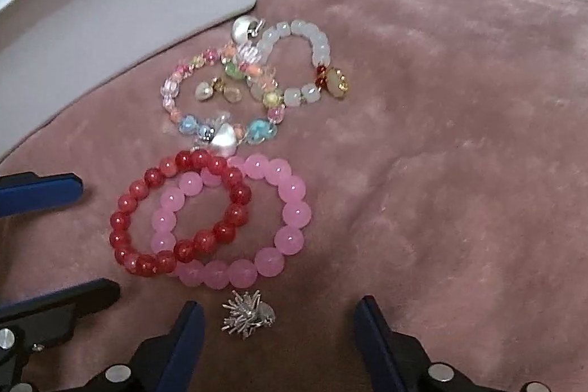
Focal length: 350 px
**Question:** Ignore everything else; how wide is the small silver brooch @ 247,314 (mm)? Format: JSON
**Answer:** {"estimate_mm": 18}

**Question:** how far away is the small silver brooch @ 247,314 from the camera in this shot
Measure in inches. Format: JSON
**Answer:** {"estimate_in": 5.1}

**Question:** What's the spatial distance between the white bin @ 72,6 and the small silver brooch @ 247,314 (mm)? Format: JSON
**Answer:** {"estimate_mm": 193}

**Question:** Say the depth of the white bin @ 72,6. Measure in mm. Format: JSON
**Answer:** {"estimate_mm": 145}

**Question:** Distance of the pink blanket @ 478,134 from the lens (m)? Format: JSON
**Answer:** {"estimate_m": 0.144}

